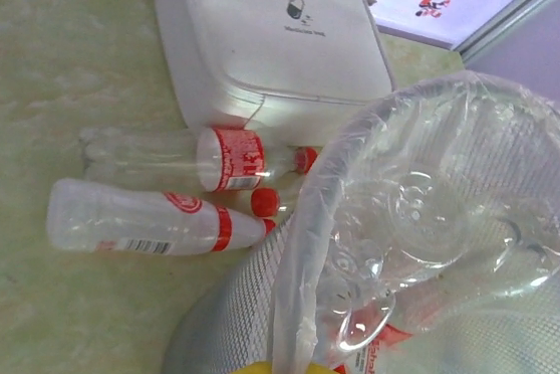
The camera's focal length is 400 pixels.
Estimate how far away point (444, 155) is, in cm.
18.2
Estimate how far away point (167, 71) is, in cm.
43.4
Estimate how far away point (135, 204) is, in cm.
31.5
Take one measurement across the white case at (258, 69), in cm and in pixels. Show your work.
Physical span ≈ 26.1 cm
Opposite edges: (170, 69), (388, 69)
Span in pixels = 388 - 170 = 218 px
